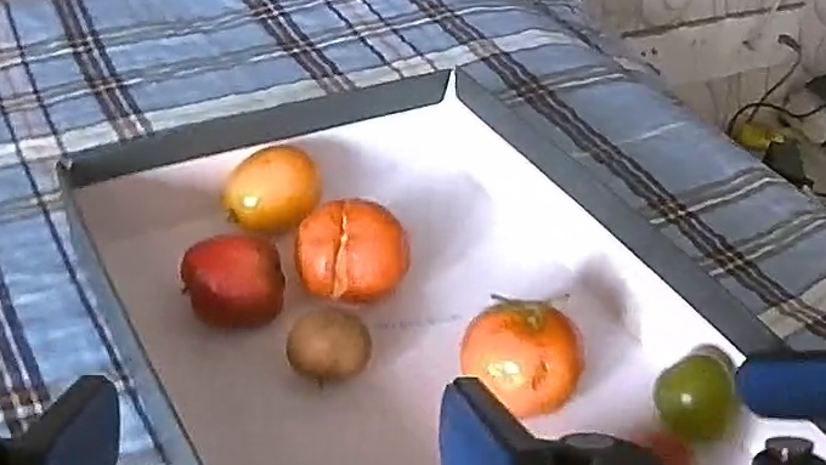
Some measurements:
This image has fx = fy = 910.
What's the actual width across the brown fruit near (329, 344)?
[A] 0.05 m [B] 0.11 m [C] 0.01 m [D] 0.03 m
[D]

